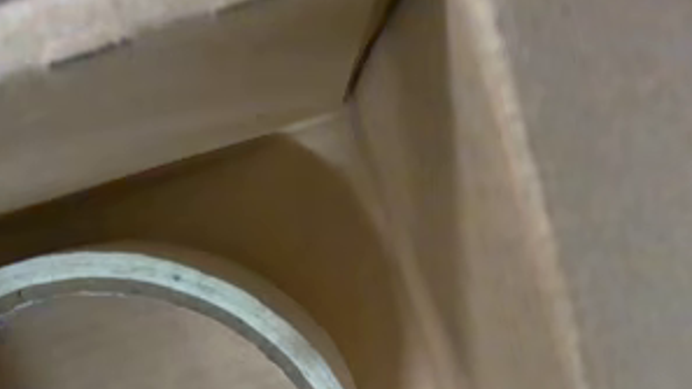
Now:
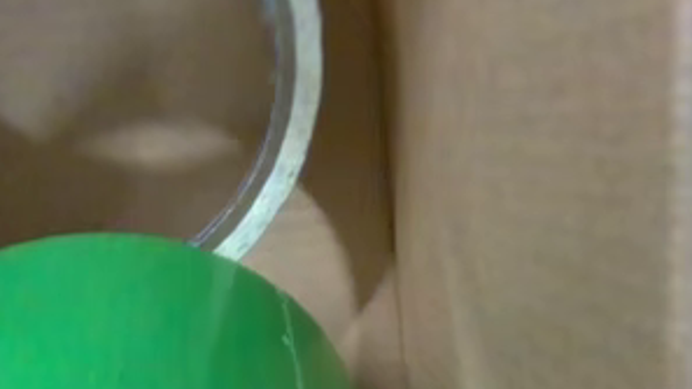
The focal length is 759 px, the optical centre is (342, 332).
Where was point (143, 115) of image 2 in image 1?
out of view
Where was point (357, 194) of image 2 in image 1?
out of view
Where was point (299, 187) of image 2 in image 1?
out of view
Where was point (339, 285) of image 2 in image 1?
out of view
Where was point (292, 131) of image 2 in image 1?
out of view
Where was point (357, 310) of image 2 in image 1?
out of view
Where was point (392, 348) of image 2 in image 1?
out of view
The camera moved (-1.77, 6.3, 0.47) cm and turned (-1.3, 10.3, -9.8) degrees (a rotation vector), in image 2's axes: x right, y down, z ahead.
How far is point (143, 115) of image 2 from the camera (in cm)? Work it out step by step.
Match in image 1: out of view, so can't triangulate
Estimated depth ≈ 14.3 cm
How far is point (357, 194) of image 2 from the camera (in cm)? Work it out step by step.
Match in image 1: out of view, so can't triangulate
Estimated depth ≈ 15.2 cm
